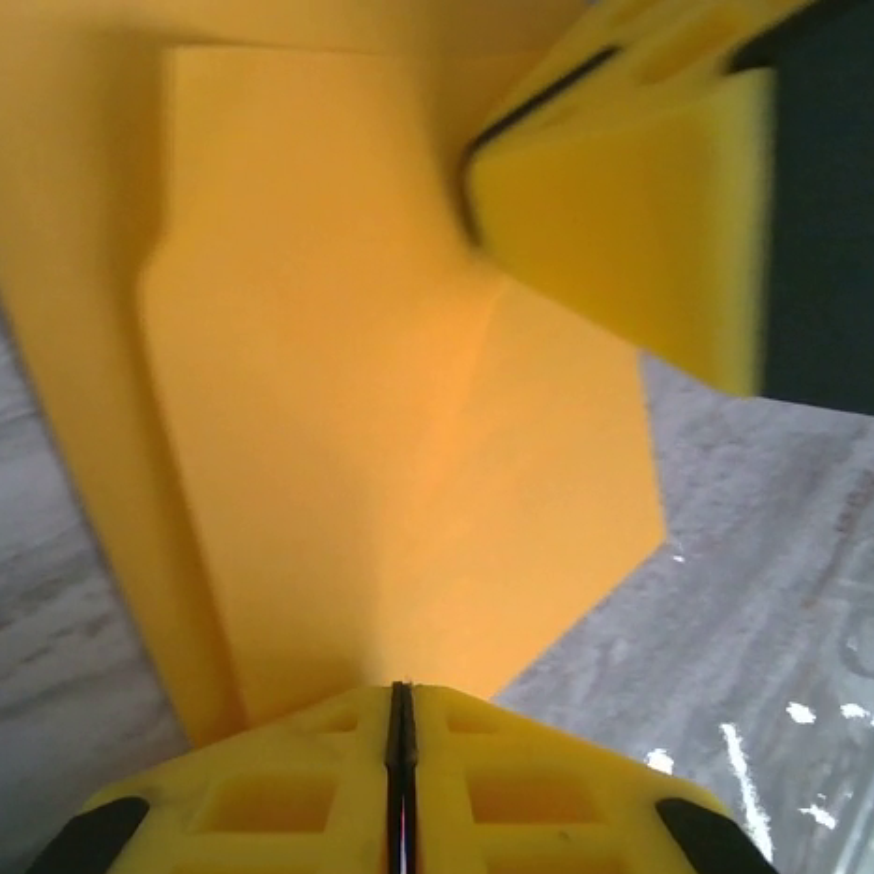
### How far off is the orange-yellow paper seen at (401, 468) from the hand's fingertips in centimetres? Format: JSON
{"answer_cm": 3.3}

